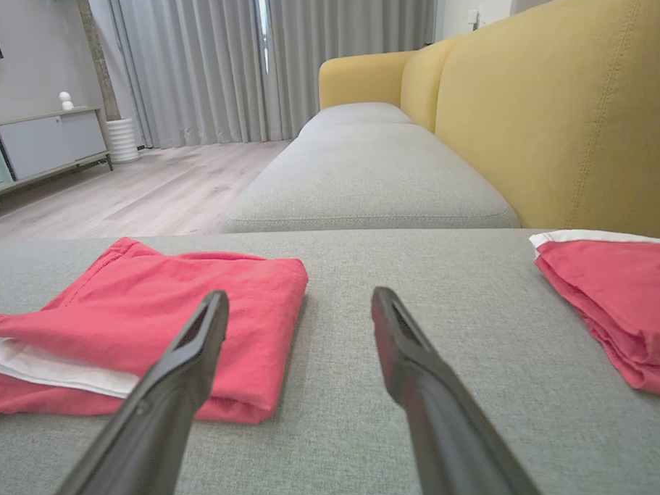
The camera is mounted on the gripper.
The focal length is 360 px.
foreground pick, the surface at (119, 155) vs the surface at (418, 293)	surface at (418, 293)
foreground pick, the surface at (214, 244) vs the surface at (106, 191)	surface at (214, 244)
foreground pick, the surface at (1, 81) vs the surface at (613, 30)	surface at (613, 30)
